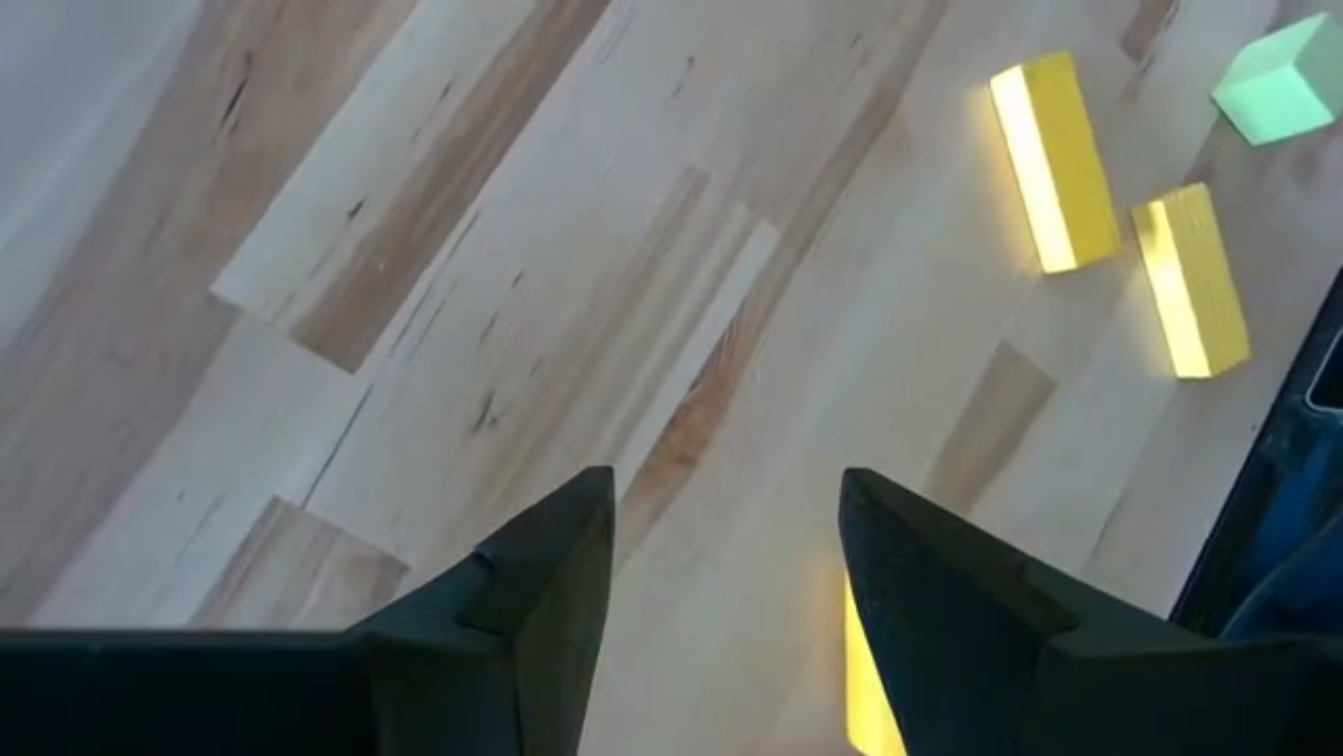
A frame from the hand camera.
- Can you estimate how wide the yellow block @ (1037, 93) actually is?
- ~2.8 centimetres
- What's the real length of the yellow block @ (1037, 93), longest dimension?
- ~7.5 centimetres
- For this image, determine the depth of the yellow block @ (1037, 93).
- ~24.1 centimetres
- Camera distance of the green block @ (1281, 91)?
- ~26.2 centimetres
